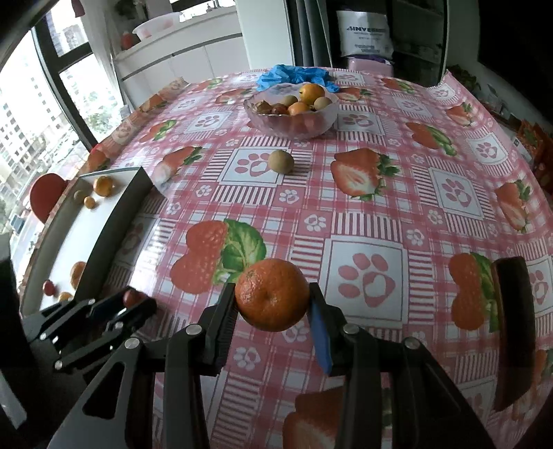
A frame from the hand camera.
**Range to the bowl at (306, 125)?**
It's about 9 inches away.

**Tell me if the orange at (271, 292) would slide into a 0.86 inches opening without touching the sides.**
no

